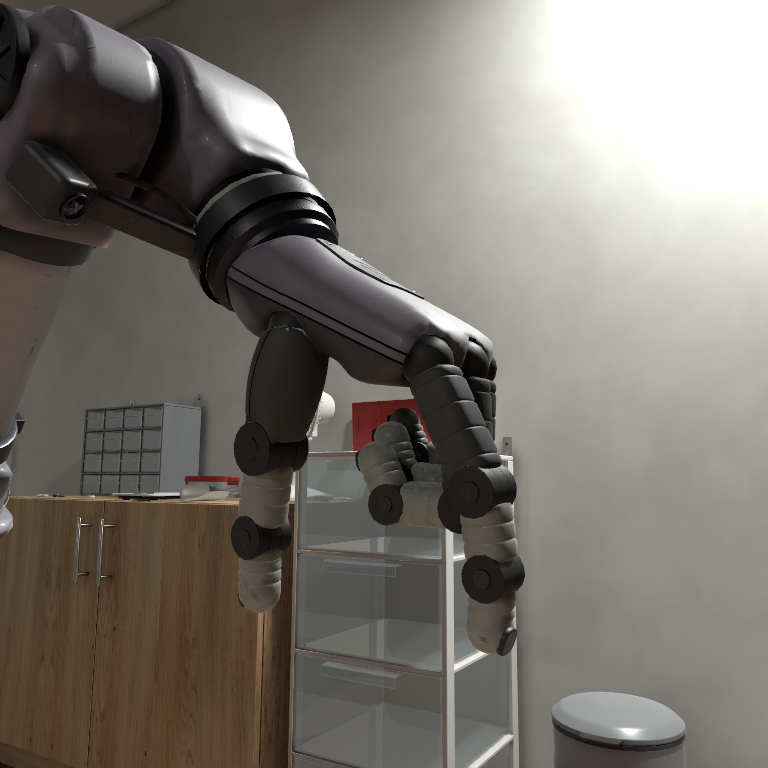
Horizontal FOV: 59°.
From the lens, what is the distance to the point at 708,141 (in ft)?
5.222

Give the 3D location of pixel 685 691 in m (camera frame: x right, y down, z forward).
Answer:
(0.651, 0.664, 1.472)

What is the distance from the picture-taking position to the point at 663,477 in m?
1.549

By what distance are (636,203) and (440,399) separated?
1.630 meters

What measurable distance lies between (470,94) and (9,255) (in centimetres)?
188.1

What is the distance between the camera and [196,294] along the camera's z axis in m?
2.421

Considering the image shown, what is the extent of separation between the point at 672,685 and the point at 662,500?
398 millimetres

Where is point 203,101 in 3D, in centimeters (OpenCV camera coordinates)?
(-7.4, -11.6, 28.1)

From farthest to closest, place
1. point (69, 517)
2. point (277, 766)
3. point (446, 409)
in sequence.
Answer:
1. point (69, 517)
2. point (277, 766)
3. point (446, 409)

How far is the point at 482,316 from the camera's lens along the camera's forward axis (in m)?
1.834

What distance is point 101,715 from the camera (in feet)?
5.641

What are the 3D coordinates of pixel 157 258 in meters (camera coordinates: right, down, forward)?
(-0.850, -0.471, 2.556)

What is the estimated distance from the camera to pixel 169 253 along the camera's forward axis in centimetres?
252.4

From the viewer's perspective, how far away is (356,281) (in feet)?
0.787

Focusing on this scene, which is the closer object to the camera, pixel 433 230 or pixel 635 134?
pixel 635 134

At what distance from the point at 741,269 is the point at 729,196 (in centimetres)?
17.5

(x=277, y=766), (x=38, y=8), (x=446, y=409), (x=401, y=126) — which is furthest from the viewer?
(x=38, y=8)

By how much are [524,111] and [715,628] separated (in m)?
1.361

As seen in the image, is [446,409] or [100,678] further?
[100,678]

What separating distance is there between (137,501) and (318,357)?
1686mm

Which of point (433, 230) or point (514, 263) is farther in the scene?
point (433, 230)

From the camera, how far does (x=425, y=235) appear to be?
1.959 meters

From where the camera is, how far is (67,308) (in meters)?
2.809
